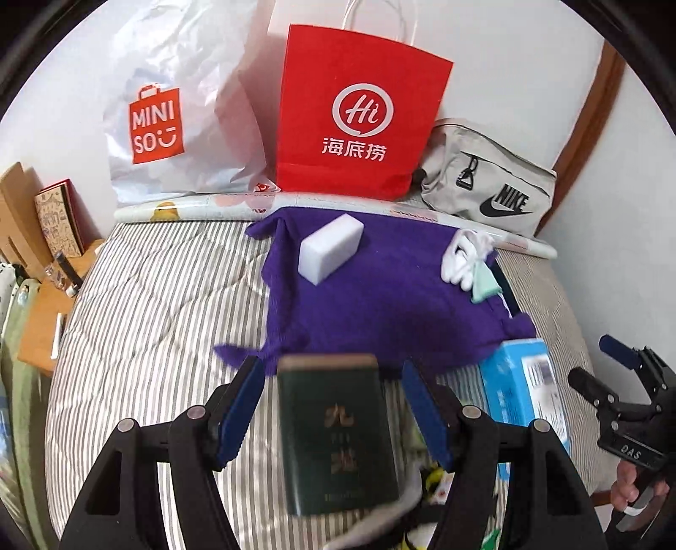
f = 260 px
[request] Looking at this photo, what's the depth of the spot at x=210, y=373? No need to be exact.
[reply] 223 mm
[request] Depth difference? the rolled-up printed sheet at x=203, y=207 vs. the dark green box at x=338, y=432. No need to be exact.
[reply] 149 mm
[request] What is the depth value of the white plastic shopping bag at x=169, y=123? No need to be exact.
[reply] 212 mm
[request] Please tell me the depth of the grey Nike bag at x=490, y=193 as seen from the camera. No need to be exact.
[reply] 376 mm
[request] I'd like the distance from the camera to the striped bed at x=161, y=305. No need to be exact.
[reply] 251 mm
